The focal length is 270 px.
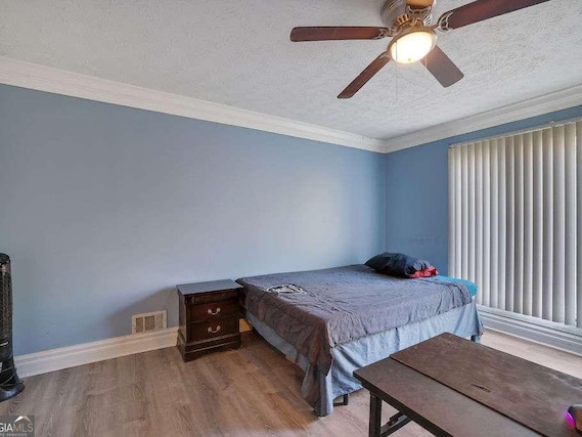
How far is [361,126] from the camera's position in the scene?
11.4 feet

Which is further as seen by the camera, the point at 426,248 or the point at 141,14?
the point at 426,248

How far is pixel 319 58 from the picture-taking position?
1975 mm

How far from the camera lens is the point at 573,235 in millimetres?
2426

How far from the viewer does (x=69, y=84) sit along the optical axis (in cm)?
224

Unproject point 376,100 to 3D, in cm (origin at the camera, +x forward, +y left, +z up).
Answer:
(268, -86, 118)

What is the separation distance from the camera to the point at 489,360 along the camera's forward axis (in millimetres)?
1316

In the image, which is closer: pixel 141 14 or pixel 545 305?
pixel 141 14

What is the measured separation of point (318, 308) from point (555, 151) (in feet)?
8.93

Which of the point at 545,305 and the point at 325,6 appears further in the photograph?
the point at 545,305

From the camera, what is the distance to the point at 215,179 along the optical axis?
9.44 ft

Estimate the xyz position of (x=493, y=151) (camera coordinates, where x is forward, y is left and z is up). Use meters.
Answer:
(2.97, -2.27, 0.74)

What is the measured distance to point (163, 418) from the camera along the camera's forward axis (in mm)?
1675

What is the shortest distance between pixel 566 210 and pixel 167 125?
12.7ft

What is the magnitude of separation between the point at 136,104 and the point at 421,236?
3.71 meters

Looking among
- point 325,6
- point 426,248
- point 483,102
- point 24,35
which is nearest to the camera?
point 325,6

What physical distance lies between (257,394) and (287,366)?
42 cm

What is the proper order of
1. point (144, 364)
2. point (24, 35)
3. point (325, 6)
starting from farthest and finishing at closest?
1. point (144, 364)
2. point (24, 35)
3. point (325, 6)

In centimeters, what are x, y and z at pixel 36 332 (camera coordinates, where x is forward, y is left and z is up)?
(217, 200, -89)

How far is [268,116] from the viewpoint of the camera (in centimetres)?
309

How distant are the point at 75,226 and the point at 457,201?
158 inches

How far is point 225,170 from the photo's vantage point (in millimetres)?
2934

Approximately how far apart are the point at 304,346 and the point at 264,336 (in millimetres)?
671
